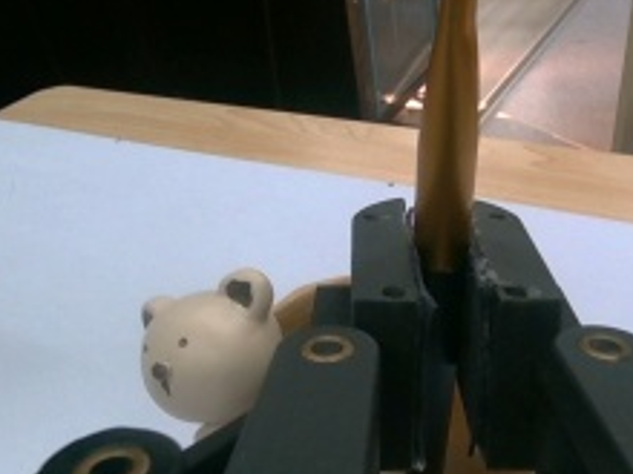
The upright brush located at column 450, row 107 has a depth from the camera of 9 cm.
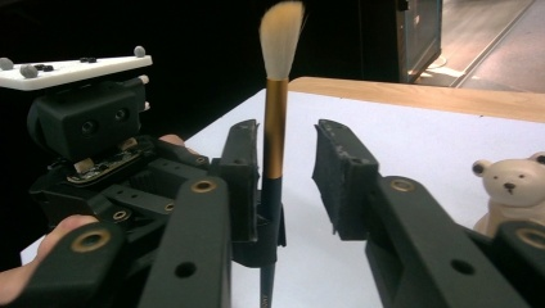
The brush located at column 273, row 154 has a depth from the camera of 9 cm.
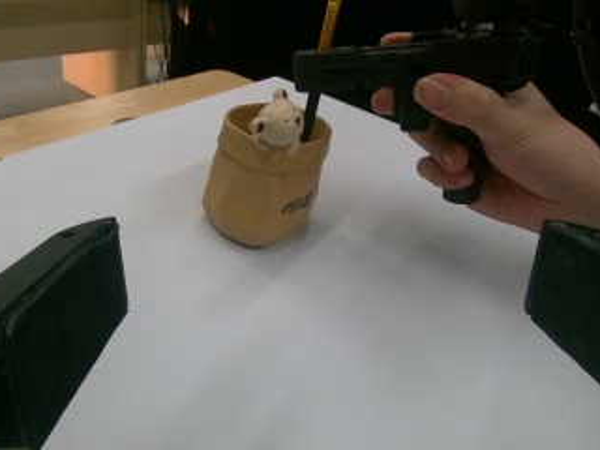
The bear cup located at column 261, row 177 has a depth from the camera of 25 cm.
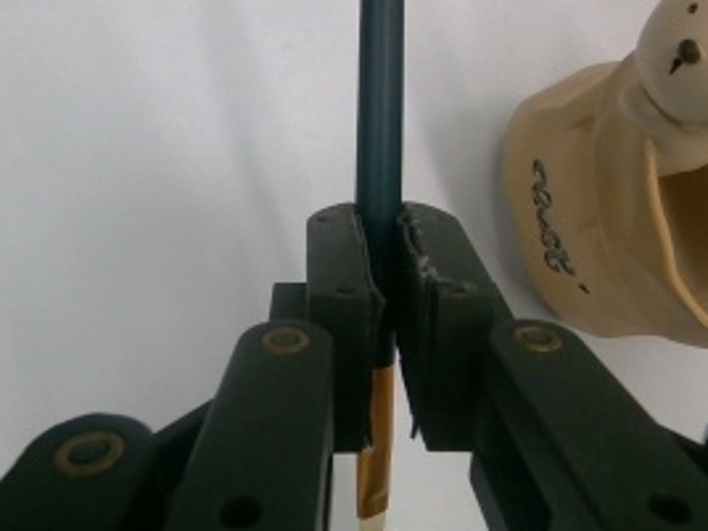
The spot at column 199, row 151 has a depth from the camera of 19 cm.
